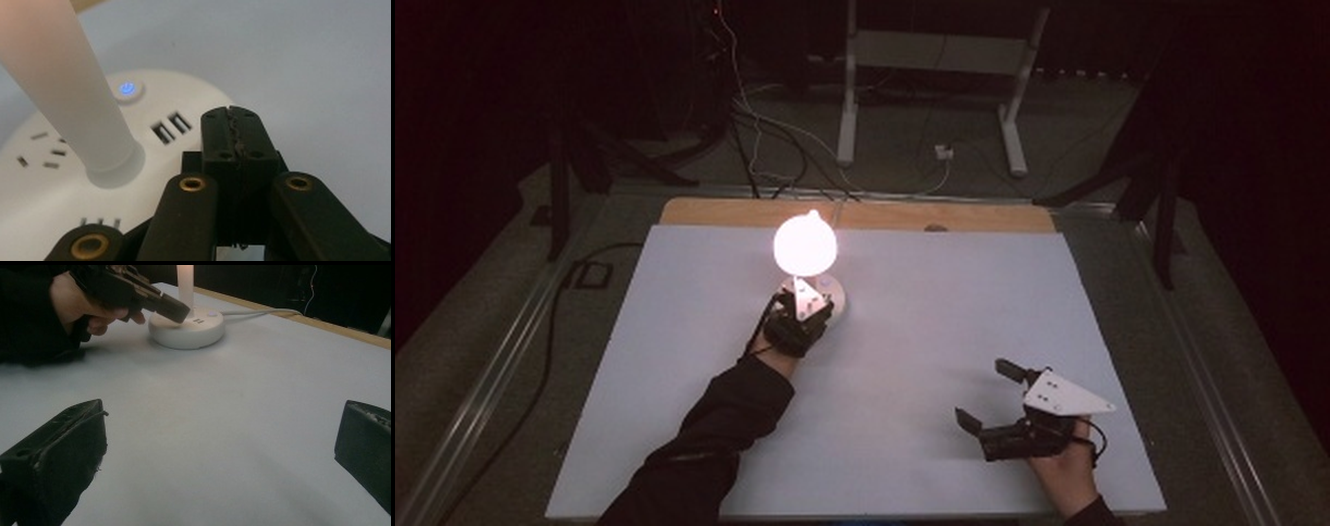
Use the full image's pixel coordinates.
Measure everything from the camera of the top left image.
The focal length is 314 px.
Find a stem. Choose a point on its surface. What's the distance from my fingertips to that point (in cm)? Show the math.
Where the fingertips would meet: at (226, 142), depth ≈ 11.2 cm
Stem: at (44, 59), depth ≈ 7.5 cm
Forward = object depth − fingertip depth = 7.5 − 11.2 = -3.7 cm
Right of the fingertips ≈ -4.7 cm
Down from the fingertips ≈ -2.2 cm
Straight-line distance = √(forward² + right² + down²) = √((-3.7)² + (-4.7)² + (-2.2)²) = 6.4 cm
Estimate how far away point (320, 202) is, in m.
0.063
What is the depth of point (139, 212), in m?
0.112
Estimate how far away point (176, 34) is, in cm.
22.9
